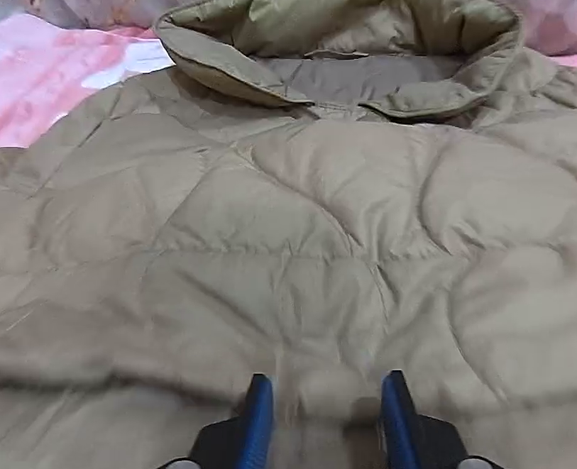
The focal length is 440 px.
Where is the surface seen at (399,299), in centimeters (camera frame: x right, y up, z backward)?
(3.9, -2.3, -15.0)

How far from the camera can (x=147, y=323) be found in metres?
0.15

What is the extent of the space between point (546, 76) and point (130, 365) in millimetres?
285

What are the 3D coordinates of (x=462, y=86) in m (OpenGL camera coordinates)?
(0.098, 0.088, -0.231)

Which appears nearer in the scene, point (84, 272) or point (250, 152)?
point (84, 272)

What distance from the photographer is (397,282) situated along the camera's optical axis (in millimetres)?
155

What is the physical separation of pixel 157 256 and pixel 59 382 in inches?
2.71

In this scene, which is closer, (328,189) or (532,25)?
(328,189)

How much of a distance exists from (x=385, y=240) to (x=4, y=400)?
154 millimetres

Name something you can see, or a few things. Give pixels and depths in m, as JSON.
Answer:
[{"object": "khaki quilted jacket", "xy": [324, 243], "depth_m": 0.169}]

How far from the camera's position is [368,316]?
0.15 m

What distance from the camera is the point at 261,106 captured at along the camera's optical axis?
0.27 meters

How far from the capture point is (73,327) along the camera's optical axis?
0.488ft

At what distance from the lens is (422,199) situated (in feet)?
0.58

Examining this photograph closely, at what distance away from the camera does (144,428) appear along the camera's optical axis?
111 millimetres

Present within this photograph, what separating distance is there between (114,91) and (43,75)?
154 mm

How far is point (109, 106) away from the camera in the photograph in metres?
0.30

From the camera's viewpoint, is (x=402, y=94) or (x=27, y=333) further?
(x=402, y=94)
